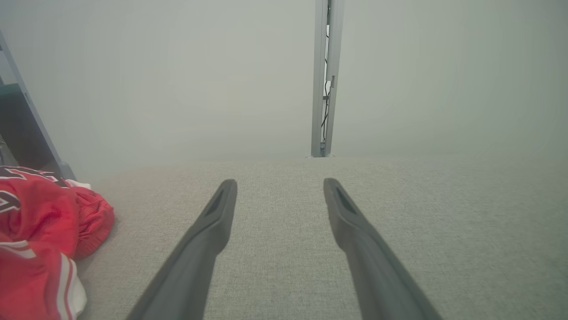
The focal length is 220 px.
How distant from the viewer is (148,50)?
62.8 centimetres

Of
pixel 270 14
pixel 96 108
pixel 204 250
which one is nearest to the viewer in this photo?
pixel 204 250

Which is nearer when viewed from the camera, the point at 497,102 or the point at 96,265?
the point at 96,265

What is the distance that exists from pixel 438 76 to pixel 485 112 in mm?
211

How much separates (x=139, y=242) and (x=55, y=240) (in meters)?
0.079

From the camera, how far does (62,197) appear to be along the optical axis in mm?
227

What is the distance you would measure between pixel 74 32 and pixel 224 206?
867mm

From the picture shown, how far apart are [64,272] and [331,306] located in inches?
9.35

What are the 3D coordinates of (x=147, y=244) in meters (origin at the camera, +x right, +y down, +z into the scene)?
(-0.163, 0.107, 0.258)

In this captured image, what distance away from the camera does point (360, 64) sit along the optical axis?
64.2cm

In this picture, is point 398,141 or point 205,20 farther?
point 398,141

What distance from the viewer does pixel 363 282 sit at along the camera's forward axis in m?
0.062

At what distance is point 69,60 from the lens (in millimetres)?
638

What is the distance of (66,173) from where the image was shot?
0.829 meters

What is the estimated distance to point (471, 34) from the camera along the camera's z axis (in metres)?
0.588

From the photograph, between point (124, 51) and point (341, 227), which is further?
point (124, 51)

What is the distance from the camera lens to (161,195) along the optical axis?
0.353 m

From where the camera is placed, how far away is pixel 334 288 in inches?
7.95

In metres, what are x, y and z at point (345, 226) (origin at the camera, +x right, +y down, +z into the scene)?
(0.021, 0.024, 0.075)

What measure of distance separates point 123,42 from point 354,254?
0.818m

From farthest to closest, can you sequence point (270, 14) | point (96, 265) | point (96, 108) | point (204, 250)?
point (96, 108), point (270, 14), point (96, 265), point (204, 250)

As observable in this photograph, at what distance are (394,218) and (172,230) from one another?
0.281 meters

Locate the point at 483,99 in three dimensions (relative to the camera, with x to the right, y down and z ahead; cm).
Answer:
(61.9, -17.1, 66.4)
